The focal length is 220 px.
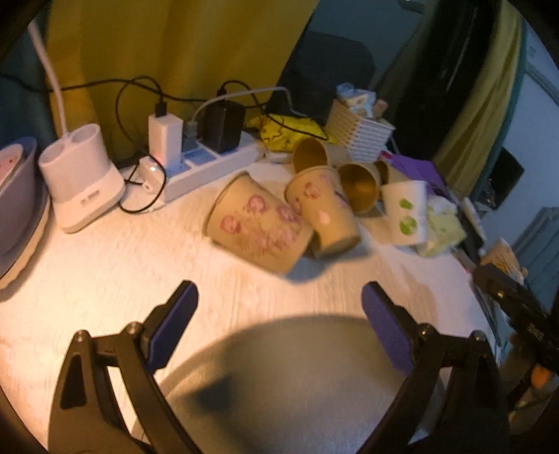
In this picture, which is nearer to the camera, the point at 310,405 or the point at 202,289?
the point at 310,405

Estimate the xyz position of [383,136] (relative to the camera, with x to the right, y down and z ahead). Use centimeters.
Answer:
(19.7, -16.8, 34.0)

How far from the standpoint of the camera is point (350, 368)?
0.149 m

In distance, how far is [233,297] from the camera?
0.575 ft

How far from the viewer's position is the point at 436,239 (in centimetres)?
25.3

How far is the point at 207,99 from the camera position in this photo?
0.234 metres

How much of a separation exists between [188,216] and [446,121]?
1.069 metres

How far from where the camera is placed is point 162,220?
0.679 feet

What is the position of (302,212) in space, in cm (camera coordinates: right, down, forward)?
(2.5, -1.4, 22.0)

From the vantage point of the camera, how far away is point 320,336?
0.546 ft

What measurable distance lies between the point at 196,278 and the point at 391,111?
101.8 cm

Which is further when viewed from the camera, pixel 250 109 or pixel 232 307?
pixel 250 109

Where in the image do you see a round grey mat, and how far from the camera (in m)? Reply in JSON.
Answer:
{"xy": [307, 377], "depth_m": 0.138}

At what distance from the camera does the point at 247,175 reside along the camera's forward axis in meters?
0.185

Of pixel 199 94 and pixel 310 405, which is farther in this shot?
pixel 199 94

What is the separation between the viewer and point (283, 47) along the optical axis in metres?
0.218

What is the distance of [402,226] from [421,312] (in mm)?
115

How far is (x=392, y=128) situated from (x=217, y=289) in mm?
391
